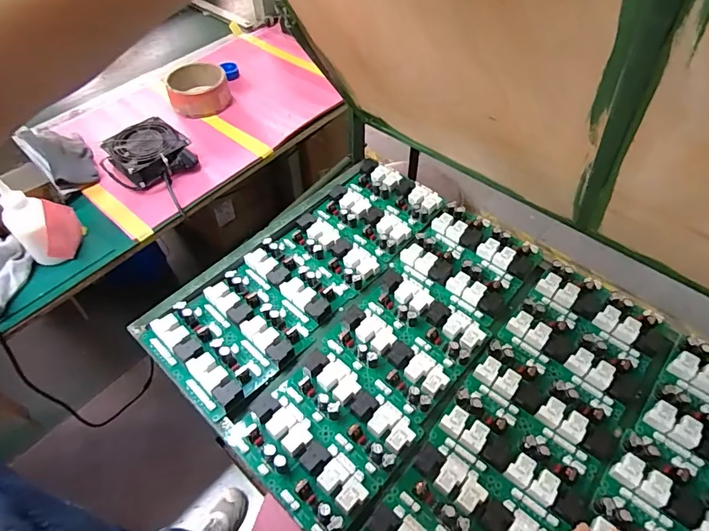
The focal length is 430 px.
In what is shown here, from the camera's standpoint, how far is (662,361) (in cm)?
61.3

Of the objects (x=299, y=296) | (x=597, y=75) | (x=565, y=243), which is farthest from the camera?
(x=565, y=243)

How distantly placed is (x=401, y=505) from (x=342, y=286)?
1.068 ft

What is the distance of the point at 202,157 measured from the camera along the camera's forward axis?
2.647ft

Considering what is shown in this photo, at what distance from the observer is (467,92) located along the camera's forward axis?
0.444m

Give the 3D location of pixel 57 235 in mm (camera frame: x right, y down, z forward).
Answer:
(-428, -43, 613)

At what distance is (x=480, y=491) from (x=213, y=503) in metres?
0.851

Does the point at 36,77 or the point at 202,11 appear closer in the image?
the point at 36,77

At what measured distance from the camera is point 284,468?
20.36 inches

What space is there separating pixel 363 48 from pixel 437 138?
18.9 cm

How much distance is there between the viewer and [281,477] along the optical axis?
0.512 meters

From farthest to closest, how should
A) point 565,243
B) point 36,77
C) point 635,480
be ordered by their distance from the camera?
point 565,243, point 635,480, point 36,77

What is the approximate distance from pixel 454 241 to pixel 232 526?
89.1 cm

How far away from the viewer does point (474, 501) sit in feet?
1.625

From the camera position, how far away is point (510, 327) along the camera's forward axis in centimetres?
64.0

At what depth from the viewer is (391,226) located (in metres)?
0.752

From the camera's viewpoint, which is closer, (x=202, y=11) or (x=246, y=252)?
(x=246, y=252)

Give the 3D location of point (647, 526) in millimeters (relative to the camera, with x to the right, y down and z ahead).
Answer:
(337, 301, 490)

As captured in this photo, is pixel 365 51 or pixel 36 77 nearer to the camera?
pixel 36 77

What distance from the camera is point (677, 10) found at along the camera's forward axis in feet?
0.757

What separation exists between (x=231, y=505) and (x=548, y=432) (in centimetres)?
87.5

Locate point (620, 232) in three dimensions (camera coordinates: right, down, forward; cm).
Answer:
(34.1, -4.2, 54.7)

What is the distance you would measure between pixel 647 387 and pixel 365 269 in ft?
1.448
